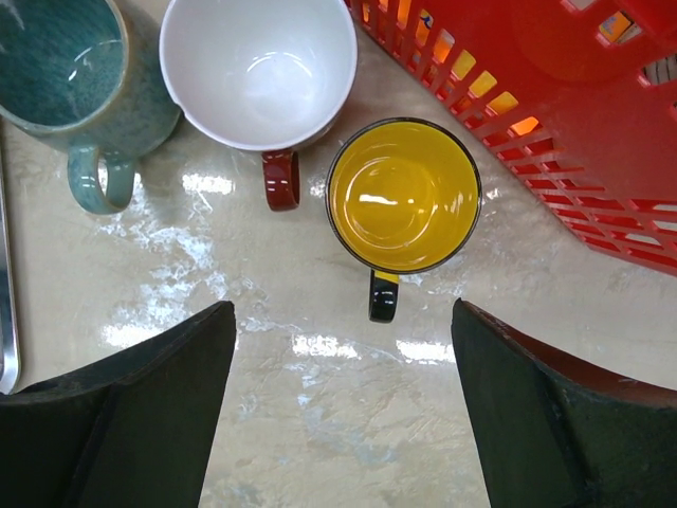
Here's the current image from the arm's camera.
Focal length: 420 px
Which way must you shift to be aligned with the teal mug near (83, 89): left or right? Left.
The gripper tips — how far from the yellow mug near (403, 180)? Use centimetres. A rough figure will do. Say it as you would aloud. Eighteen centimetres.
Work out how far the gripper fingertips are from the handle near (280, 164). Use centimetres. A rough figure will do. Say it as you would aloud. Thirteen centimetres.
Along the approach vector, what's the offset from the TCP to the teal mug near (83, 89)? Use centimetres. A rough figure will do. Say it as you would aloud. Twenty-one centimetres.
